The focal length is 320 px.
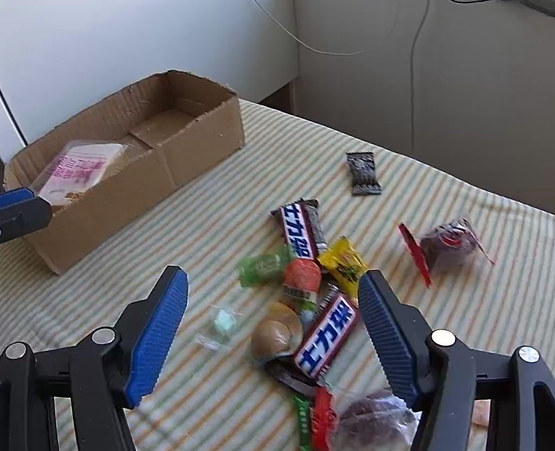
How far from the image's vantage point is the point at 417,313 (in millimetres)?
87

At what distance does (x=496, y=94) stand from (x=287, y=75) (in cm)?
48.6

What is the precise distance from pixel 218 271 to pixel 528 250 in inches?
10.84

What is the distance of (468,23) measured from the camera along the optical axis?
1.338 ft

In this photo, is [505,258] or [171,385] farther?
[505,258]

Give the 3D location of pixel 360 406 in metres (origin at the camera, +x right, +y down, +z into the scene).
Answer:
(0.047, 0.104, 0.157)

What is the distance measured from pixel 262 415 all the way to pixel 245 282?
0.103 m

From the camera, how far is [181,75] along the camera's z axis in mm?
372

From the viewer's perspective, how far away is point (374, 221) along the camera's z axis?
268mm

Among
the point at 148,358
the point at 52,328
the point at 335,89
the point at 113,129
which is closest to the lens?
the point at 148,358

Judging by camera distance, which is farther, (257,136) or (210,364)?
(257,136)

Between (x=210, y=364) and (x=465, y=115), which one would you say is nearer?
(x=210, y=364)

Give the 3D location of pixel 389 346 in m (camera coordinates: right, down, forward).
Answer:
(0.032, 0.035, 0.082)

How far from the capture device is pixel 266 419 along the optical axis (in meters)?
0.173

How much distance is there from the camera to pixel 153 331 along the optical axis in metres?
0.082

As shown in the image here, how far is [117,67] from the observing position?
1.250 feet

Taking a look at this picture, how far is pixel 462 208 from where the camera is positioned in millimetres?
266

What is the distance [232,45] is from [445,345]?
2.008 ft

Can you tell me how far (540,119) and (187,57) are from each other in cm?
66.4

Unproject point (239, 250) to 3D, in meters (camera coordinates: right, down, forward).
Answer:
(-0.031, 0.021, 0.262)

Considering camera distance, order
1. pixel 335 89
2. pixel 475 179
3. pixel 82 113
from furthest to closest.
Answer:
pixel 335 89
pixel 475 179
pixel 82 113

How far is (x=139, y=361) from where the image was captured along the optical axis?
0.231 feet

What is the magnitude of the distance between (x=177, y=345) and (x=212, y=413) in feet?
0.183
